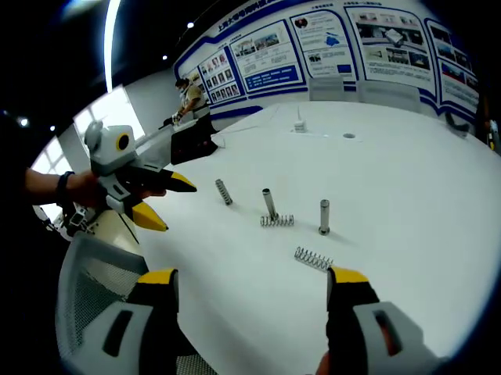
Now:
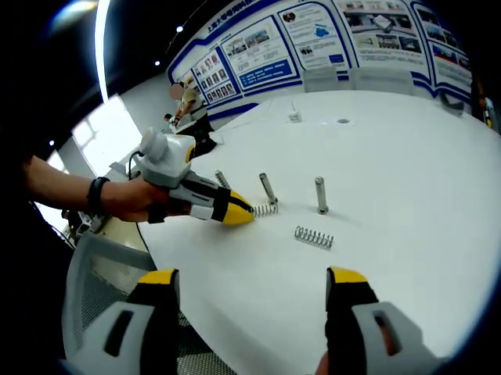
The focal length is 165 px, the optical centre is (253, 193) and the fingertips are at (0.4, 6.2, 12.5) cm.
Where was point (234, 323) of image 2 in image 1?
[229, 324]
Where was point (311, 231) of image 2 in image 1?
[311, 253]
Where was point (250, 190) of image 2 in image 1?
[250, 202]
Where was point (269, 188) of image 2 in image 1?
[271, 205]
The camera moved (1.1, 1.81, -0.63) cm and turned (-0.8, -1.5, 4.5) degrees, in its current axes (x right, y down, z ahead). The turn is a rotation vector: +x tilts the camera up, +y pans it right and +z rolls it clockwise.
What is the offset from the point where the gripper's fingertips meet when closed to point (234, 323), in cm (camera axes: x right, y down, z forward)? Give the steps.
In image 1: (229, 324)
Lens distortion: too large to triangulate
Depth by eye ~ 14.5 cm
Right of the camera ~ -2.2 cm
Down from the camera ~ 15.0 cm
Offset = (right, down, depth) - fingertips = (-2.2, 15.0, 14.5) - (0.4, 6.2, 12.5) = (-2.6, 8.8, 2.0) cm
Would closing now pinch that exact spot? no
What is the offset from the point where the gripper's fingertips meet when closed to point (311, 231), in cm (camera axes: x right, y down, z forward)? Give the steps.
In image 1: (311, 253)
Lens distortion: too large to triangulate
Depth by eye ~ 19.8 cm
Right of the camera ~ 7.4 cm
Down from the camera ~ 4.9 cm
Offset = (right, down, depth) - fingertips = (7.4, 4.9, 19.8) - (0.4, 6.2, 12.5) = (7.0, -1.3, 7.3) cm
Would closing now pinch that exact spot? no
